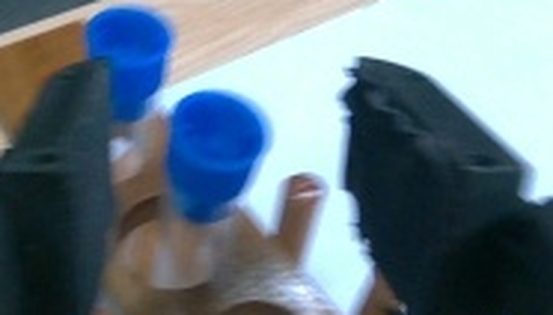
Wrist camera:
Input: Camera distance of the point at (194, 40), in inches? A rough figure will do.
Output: roughly 13 inches
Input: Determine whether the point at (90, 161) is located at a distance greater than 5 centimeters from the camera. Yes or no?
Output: yes
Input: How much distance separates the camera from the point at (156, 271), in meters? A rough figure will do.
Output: roughly 0.12 meters
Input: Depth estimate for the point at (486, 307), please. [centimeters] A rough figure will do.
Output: roughly 8 centimeters
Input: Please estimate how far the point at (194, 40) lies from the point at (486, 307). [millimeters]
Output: roughly 268 millimeters
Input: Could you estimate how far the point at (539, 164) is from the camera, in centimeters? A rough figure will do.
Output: roughly 28 centimeters
